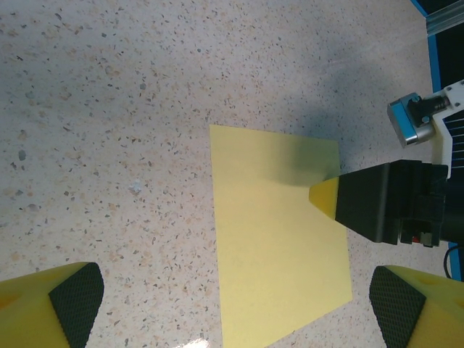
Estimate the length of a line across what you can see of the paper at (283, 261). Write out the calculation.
True size ~ 18.9 cm
Edge pixels: (276, 133), (288, 333)
Size in the image = sqrt((288 - 276)**2 + (333 - 133)**2) = 200 px
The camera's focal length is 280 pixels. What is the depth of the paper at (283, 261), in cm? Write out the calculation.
Depth = focal length * true size / size in the image = 280 * 18.9 / 200 = 26.5 cm
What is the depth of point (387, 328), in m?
0.083
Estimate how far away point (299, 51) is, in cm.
31.6
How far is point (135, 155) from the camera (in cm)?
18.8
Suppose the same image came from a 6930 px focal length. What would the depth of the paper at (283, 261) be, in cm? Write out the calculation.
Depth = focal length * true size / size in the image = 6930 * 18.9 / 200 = 654.9 cm
